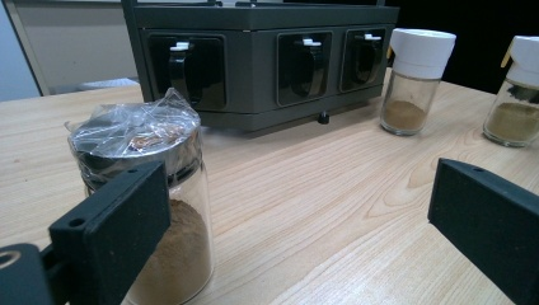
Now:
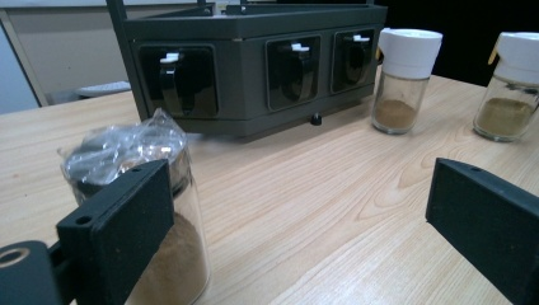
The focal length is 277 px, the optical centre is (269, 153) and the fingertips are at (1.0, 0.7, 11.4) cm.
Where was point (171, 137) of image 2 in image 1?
[183, 116]
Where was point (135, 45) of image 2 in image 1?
[145, 32]
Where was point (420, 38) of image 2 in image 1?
[433, 37]
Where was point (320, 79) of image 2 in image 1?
[330, 76]
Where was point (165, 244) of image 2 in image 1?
[170, 232]
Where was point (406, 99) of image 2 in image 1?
[415, 101]
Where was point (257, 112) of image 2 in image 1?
[265, 106]
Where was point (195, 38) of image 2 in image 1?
[205, 28]
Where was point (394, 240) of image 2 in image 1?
[405, 239]
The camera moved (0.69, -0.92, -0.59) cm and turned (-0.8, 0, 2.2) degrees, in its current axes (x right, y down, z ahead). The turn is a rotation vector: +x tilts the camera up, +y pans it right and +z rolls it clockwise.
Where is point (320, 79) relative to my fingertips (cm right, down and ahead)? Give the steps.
Match in image 1: (330, 76)
Lens distortion: small
With the camera's turn undone = (330, 76) rotated by (0.8, 0, -2.2) degrees = (327, 70)
Parallax in y = 70 - 79 = -9 px, too small to triangulate
Estimated depth ≈ 33.6 cm
Right of the camera = (x - centre x) · depth / focal length = (320 - 269) · 33.6 / 277 = 6.2 cm
Down from the camera = (y - centre y) · depth / focal length = (79 - 153) · 33.6 / 277 = -9.0 cm
Offset = (right, down, depth) - fingertips = (6.2, -9.0, 33.6) - (1.0, 0.7, 11.4) = (5.2, -9.7, 22.2) cm
Between the fingers? no
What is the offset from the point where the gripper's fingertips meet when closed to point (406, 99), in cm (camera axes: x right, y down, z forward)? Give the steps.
Match in image 1: (415, 101)
Lens distortion: small
With the camera's turn undone = (415, 101) rotated by (0.8, 0, -2.2) degrees = (413, 91)
Parallax in y = 91 - 99 = -8 px, too small to triangulate
Estimated depth ≈ 32.4 cm
Right of the camera = (x - centre x) · depth / focal length = (406 - 269) · 32.4 / 277 = 16.0 cm
Down from the camera = (y - centre y) · depth / focal length = (99 - 153) · 32.4 / 277 = -6.3 cm
Offset = (right, down, depth) - fingertips = (16.0, -6.3, 32.4) - (1.0, 0.7, 11.4) = (15.0, -7.0, 21.0) cm
Between the fingers? no
